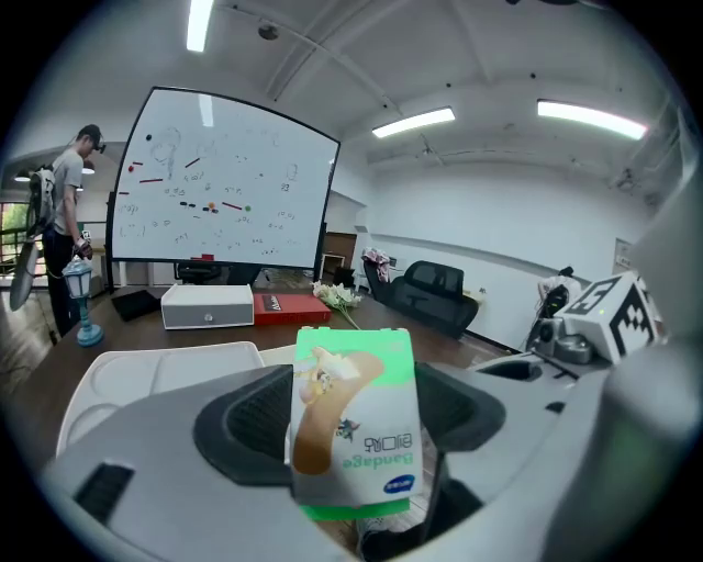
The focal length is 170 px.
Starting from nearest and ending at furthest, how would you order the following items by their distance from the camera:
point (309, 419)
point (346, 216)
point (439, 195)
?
point (309, 419) → point (439, 195) → point (346, 216)

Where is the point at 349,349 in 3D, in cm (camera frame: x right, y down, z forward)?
(-0.2, 3.8, 9.1)

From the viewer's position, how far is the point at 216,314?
13.90 inches

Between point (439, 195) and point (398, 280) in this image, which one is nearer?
point (398, 280)

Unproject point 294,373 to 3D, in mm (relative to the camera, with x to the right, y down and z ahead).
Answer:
(-32, 49, 80)

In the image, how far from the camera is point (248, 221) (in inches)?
29.91

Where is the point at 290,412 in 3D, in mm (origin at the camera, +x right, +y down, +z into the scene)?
(-34, 69, 71)

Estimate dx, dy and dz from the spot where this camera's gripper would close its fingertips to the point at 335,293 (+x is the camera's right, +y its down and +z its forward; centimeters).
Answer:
(-8.6, -0.6, 58.1)

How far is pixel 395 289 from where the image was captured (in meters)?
0.99

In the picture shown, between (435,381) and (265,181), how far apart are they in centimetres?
103.6

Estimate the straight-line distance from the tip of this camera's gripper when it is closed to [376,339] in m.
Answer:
0.03

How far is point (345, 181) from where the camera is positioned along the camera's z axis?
3211 mm

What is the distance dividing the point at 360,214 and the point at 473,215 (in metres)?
2.46

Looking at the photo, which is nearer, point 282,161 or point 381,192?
point 282,161

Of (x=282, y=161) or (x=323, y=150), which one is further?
(x=323, y=150)

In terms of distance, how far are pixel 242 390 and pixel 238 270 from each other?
1.27 metres

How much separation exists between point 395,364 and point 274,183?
1.02 m

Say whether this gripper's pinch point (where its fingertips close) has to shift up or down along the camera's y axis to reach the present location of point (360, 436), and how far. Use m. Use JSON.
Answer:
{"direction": "down", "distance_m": 0.022}

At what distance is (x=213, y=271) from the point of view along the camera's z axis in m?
1.48

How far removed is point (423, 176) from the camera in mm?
2821

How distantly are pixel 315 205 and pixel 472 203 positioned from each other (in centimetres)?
268.5

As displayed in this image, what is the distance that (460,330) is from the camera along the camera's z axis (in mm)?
674

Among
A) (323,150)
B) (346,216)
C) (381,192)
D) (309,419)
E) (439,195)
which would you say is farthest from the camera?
(346,216)

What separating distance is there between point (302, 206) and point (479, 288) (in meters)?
2.77

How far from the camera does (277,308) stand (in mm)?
489

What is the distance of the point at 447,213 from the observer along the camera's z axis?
2570 millimetres

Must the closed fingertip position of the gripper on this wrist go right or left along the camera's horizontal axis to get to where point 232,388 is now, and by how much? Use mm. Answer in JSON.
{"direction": "left", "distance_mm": 54}
